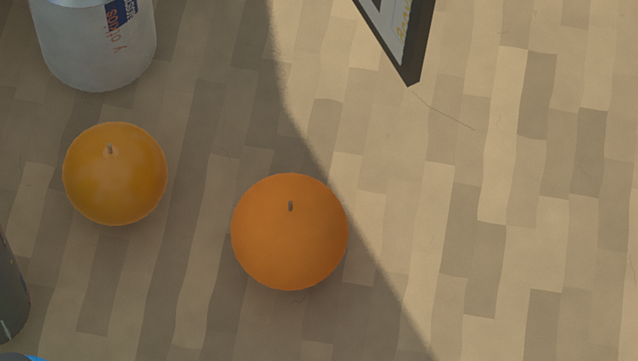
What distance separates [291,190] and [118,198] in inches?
4.01

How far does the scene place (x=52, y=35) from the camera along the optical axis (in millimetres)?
875

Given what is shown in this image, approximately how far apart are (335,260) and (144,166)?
124 mm

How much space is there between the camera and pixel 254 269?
0.843 m

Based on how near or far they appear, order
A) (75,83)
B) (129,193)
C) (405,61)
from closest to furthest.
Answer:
(405,61) → (129,193) → (75,83)

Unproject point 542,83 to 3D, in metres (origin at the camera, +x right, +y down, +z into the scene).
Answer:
(0.145, -0.063, 0.947)

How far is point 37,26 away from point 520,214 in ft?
1.044

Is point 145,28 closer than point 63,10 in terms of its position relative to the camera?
No

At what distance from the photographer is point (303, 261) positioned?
83.2 centimetres

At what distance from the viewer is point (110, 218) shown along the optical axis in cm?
86.0

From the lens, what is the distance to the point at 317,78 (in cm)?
94.3

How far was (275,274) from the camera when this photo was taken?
0.838 m

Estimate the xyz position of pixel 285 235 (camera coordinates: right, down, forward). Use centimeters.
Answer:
(-1.9, 3.1, 82.8)

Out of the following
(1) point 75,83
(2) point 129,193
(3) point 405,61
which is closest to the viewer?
(3) point 405,61

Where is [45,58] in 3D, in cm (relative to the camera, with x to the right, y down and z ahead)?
(-17.3, -7.8, 92.4)

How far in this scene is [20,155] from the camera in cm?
91.2

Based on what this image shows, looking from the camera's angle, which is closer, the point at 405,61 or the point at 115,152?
the point at 405,61

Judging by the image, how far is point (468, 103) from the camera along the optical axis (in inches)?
36.96

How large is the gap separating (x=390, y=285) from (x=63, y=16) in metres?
0.252

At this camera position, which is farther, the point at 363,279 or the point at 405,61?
the point at 363,279

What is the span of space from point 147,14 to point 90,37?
4.3 cm

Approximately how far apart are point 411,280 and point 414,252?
1.9 centimetres

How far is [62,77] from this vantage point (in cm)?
92.3
